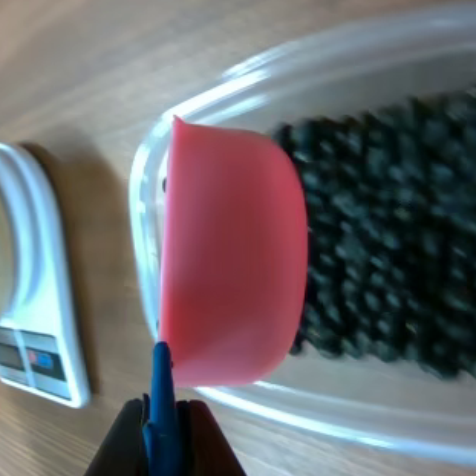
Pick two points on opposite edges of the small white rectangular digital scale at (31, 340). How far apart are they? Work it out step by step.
Physical span ≈ 21.6 cm
Opposite edges: (0, 144), (43, 397)
Span in pixels = sqrt((43 - 0)^2 + (397 - 144)^2) = 257 px
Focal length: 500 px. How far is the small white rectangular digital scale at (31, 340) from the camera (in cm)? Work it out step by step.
Distance = focal length * physical span / span in pixels = 500 * 21.6 / 257 = 42.0 cm
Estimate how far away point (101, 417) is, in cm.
39.3
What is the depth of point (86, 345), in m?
0.39
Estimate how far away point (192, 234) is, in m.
0.12
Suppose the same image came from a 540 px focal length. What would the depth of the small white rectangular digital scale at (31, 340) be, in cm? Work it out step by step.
Distance = focal length * physical span / span in pixels = 540 * 21.6 / 257 = 45.4 cm
